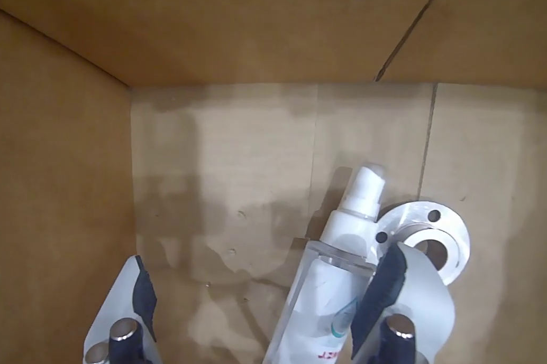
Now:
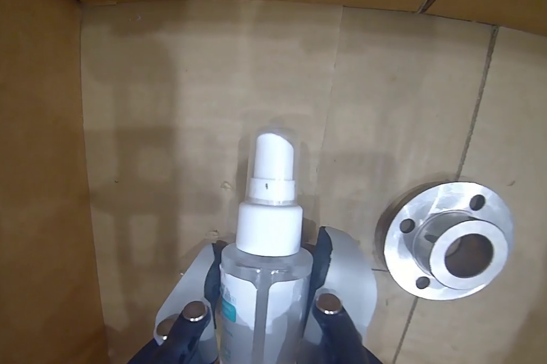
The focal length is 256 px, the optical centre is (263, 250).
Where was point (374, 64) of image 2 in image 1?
[344, 120]
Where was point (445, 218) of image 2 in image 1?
[409, 229]
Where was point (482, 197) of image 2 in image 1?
[437, 211]
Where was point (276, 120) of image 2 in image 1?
[273, 165]
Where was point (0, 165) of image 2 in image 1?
[80, 207]
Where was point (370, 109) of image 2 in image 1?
[344, 152]
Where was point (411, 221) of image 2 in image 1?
[384, 233]
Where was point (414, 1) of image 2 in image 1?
[369, 74]
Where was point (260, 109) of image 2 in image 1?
[262, 158]
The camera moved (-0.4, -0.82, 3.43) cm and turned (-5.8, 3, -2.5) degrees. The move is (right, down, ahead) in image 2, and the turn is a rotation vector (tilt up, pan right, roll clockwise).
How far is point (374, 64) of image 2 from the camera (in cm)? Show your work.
Same point in image 1: (344, 120)
Lens distortion: too large to triangulate
Depth by eye ≈ 9.9 cm
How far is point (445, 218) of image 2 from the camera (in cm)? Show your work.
Same point in image 1: (409, 229)
Lens distortion: too large to triangulate
Depth by eye ≈ 10.7 cm
